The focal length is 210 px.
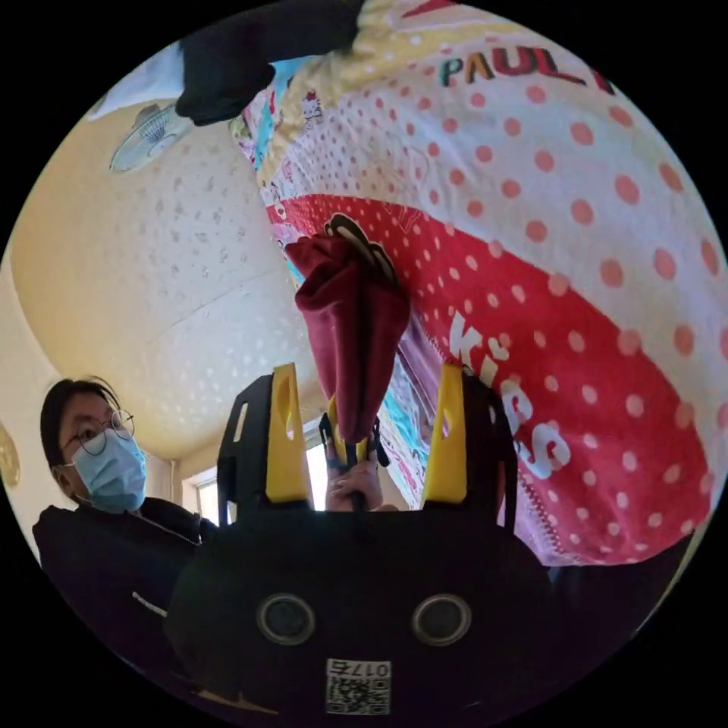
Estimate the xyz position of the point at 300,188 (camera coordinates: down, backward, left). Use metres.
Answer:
(-0.339, -0.296, 0.117)

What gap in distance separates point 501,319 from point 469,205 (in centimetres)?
5.4

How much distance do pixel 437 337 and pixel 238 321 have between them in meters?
1.563

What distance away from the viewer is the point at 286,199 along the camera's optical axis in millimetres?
477

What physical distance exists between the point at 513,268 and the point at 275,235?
1429 mm

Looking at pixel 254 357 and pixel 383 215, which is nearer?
pixel 383 215

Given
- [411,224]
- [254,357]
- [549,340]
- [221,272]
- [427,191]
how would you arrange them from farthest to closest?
[254,357]
[221,272]
[411,224]
[427,191]
[549,340]

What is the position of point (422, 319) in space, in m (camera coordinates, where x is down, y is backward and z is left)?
(-0.043, -0.170, -0.050)

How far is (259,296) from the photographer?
130.9 centimetres

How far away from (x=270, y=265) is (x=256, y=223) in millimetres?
292

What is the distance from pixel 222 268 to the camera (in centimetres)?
105.4

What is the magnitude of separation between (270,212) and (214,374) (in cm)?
131.4

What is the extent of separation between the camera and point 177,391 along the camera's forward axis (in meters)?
1.428

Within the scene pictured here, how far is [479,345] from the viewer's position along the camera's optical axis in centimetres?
10.8

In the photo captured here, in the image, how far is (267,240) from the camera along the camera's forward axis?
1078mm

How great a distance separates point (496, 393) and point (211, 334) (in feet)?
5.590

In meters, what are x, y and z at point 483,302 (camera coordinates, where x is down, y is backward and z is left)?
(-0.034, -0.092, -0.059)

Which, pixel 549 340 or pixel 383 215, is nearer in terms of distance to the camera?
pixel 549 340

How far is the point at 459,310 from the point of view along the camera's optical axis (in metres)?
0.115

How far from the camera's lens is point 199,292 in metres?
1.066

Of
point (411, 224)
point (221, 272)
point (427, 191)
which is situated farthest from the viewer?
point (221, 272)

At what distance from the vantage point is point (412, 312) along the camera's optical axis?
7.23 inches

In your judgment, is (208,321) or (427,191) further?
(208,321)
